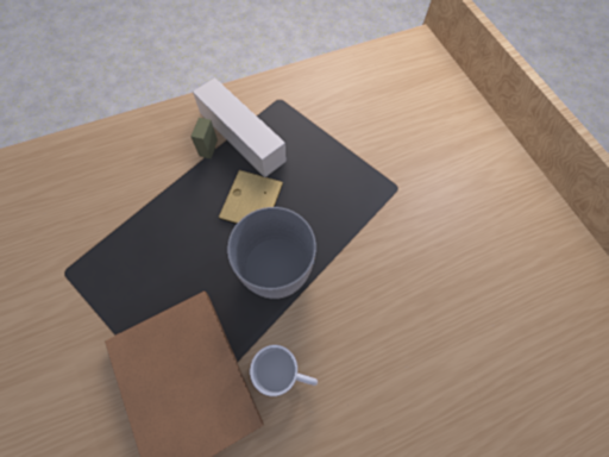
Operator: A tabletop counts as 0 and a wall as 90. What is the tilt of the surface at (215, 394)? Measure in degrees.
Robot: 0 degrees
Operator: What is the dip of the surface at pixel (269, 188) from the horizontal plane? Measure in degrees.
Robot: 1 degree
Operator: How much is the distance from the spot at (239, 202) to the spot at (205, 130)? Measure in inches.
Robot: 6.3 in
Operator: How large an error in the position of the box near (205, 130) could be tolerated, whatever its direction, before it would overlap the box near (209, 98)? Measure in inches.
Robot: 0.6 in
